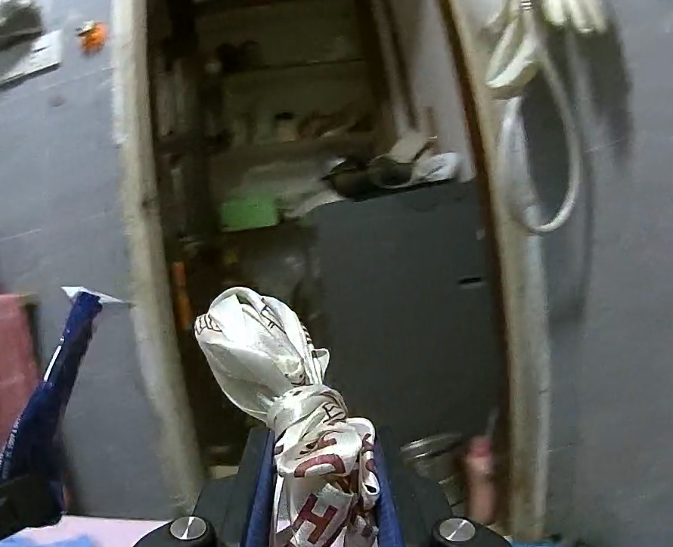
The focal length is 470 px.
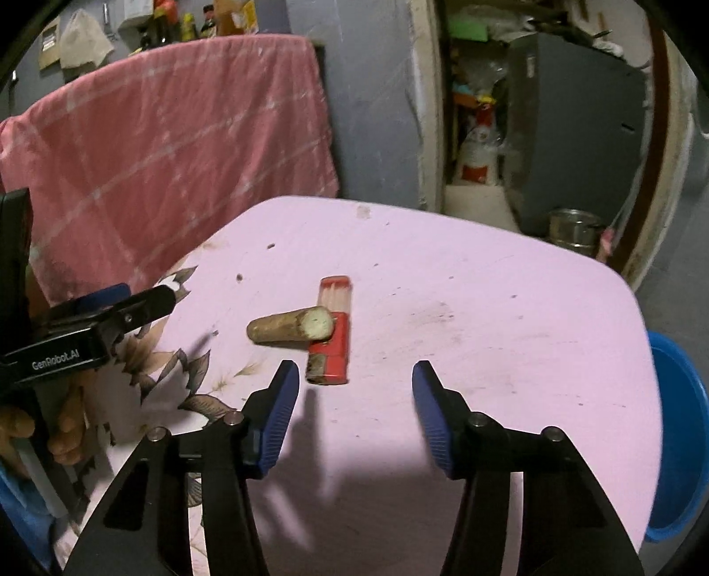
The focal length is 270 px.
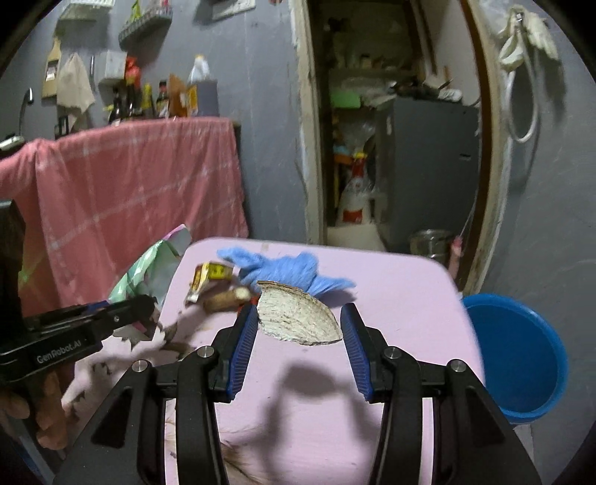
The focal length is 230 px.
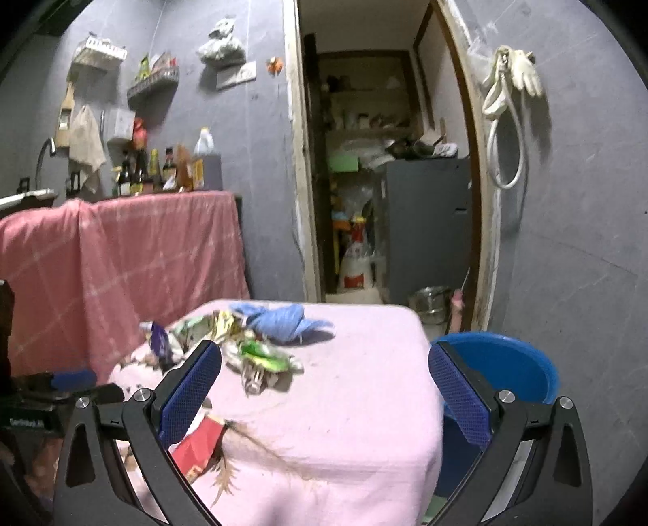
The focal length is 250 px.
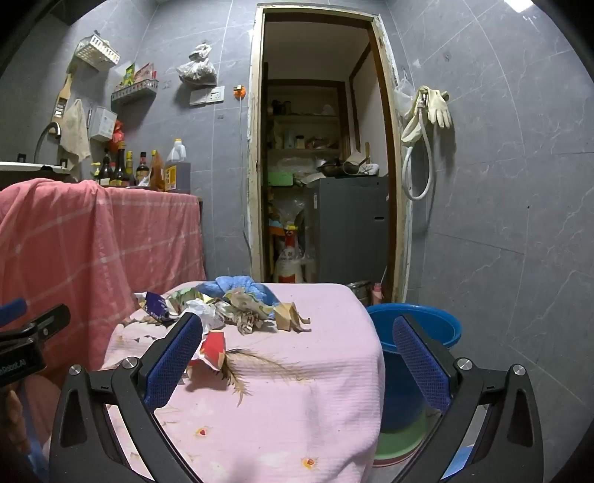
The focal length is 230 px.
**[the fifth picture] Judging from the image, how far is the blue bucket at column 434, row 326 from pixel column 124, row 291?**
73.5 cm

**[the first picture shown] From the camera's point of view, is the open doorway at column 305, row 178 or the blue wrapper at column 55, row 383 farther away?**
The open doorway

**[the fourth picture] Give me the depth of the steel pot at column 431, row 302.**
105.2 cm

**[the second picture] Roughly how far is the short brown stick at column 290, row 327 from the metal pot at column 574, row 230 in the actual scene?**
94.9 cm

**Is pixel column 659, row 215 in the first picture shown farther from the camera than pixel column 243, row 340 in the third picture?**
Yes

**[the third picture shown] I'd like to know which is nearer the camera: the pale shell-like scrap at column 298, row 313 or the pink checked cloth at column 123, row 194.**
The pale shell-like scrap

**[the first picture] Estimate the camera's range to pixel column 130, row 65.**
78.6 cm

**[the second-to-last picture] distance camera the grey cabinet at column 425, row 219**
116.3 cm

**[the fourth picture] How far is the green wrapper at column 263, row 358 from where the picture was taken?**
26.0 cm

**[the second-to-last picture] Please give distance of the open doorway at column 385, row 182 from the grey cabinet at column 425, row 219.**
27.5 cm

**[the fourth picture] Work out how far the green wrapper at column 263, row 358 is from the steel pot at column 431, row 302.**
97.5 cm

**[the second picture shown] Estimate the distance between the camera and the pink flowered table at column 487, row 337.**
15.2 cm

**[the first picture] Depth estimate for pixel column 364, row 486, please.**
9.9 cm

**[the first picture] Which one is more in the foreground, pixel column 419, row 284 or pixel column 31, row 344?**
Pixel column 31, row 344

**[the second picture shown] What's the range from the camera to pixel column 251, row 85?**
30.4 cm

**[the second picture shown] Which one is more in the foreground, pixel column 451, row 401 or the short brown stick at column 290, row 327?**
Pixel column 451, row 401

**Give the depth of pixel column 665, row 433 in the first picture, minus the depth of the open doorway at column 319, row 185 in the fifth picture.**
-73.8 cm

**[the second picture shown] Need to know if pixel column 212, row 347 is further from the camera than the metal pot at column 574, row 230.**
No

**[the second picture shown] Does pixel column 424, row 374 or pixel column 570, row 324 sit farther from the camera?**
Pixel column 570, row 324

